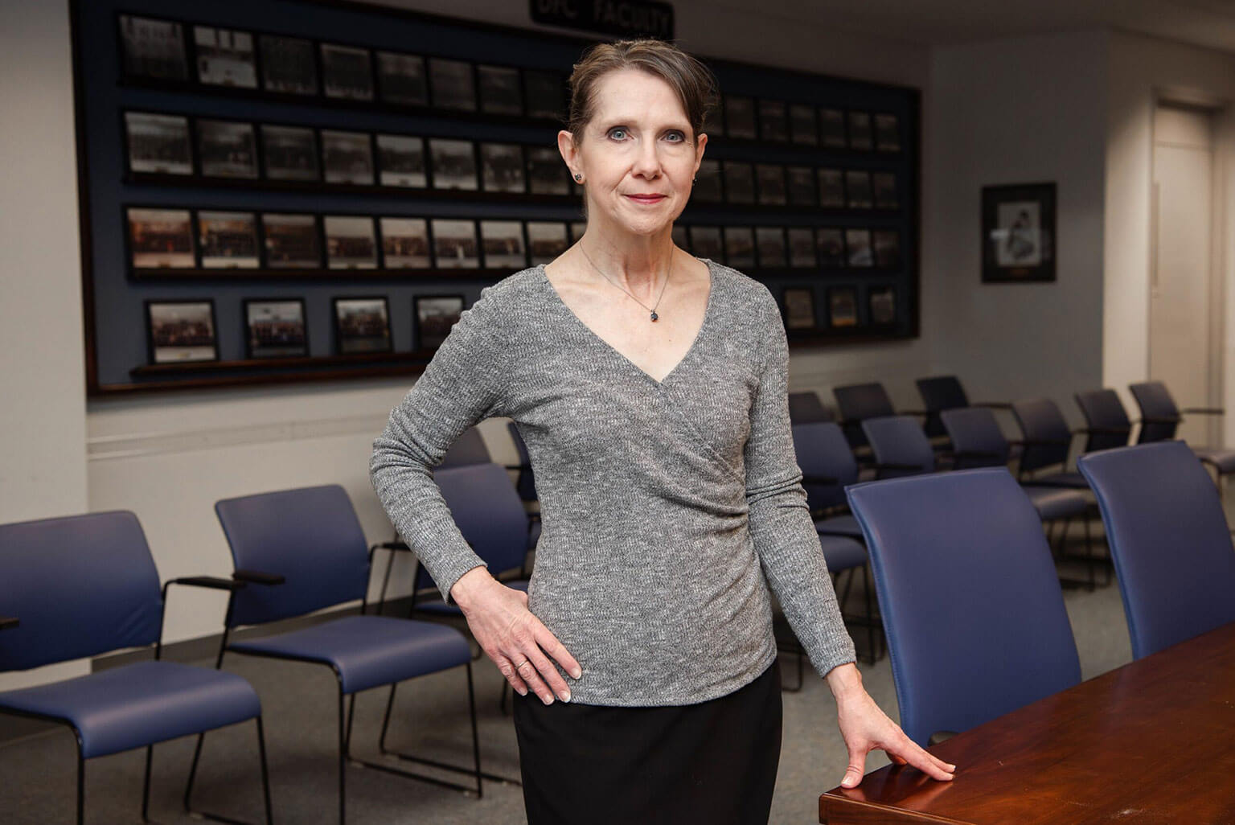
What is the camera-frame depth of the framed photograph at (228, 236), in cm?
527.7
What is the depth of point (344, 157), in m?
5.656
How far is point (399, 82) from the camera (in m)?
5.836
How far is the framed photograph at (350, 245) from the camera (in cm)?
570.3
